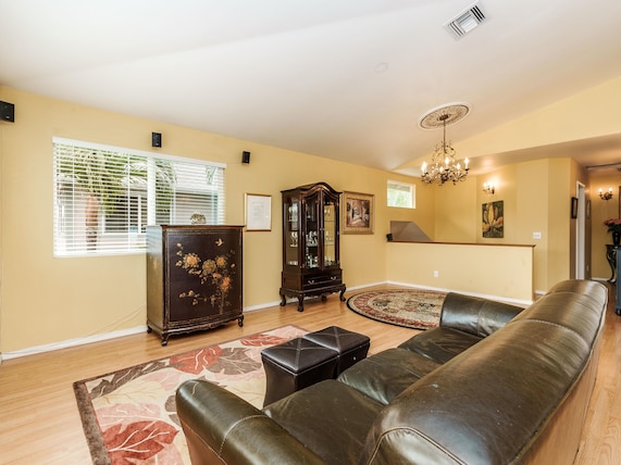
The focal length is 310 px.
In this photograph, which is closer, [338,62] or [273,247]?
[338,62]

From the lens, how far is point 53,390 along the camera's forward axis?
7.35ft

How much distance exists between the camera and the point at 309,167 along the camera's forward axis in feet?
16.6

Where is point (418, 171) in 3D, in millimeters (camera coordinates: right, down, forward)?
(2205, -1260, 6462)

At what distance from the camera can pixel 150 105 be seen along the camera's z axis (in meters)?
3.19

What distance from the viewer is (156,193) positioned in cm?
357

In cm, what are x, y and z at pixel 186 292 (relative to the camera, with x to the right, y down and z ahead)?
(-128, 62, 320)

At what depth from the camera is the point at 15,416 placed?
1.94 metres

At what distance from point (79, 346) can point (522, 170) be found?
23.1 feet

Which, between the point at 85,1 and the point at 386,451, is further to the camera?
the point at 85,1

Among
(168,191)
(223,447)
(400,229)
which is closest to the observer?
(223,447)

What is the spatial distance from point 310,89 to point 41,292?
3.28 metres

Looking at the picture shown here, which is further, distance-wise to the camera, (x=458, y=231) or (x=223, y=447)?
(x=458, y=231)

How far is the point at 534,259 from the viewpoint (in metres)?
5.54

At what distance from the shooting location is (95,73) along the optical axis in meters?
2.62

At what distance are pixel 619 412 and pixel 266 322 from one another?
310cm

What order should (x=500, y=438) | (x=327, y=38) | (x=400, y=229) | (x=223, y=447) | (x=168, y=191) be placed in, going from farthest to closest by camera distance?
(x=400, y=229) → (x=168, y=191) → (x=327, y=38) → (x=223, y=447) → (x=500, y=438)

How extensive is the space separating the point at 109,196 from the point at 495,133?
5490mm

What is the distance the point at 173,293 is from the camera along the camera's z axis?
3.12 metres

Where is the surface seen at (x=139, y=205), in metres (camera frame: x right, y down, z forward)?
(-1.90, -0.30, 3.45)

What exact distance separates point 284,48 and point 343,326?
293 cm

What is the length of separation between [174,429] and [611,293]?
708 cm

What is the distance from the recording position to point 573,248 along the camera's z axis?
18.7 feet
